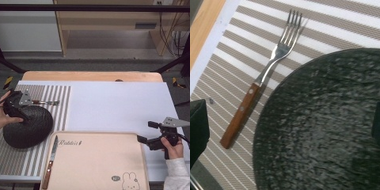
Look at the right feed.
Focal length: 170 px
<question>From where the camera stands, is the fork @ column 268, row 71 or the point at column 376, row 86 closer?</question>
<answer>point at column 376, row 86</answer>
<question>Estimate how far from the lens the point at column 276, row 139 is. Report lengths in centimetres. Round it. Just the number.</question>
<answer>19</answer>
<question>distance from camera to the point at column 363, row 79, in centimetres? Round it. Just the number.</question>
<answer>17</answer>
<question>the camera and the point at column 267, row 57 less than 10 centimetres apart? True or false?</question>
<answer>false</answer>
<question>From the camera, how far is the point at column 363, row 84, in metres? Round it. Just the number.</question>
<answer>0.17</answer>
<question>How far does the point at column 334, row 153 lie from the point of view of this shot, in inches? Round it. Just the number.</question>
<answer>7</answer>
